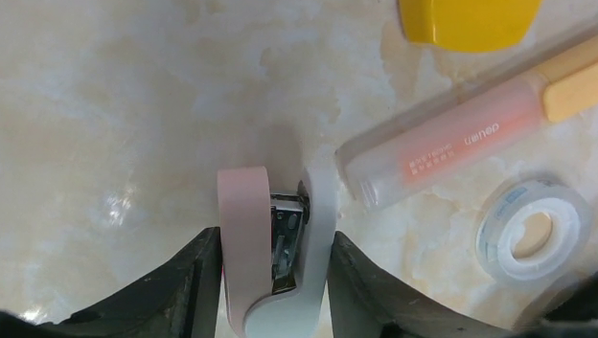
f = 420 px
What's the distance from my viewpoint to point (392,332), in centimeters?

6.4 cm

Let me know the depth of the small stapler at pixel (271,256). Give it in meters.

0.134 m

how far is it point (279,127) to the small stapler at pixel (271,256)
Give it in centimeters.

4.6 cm

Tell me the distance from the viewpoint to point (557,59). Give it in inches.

6.2 in

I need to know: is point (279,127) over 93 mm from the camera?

yes

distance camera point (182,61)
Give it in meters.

0.137 m

